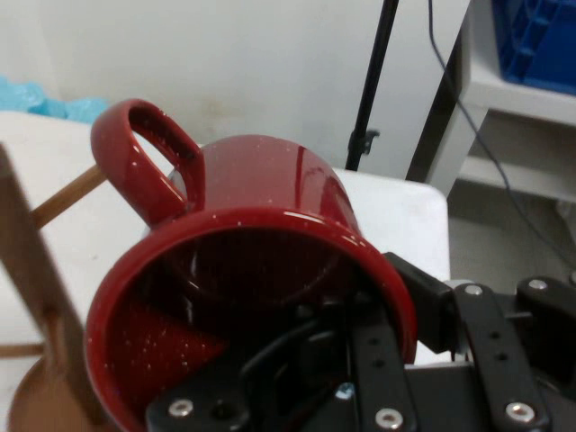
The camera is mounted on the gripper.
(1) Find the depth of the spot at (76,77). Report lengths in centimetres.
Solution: approximately 114.4 centimetres
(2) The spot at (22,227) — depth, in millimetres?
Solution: approximately 250 millimetres
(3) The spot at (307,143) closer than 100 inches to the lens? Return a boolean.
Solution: true
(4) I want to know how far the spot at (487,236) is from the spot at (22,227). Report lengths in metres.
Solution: approximately 1.363 metres
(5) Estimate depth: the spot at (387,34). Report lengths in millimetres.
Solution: approximately 707 millimetres
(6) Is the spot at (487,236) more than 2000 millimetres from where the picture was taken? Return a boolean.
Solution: false
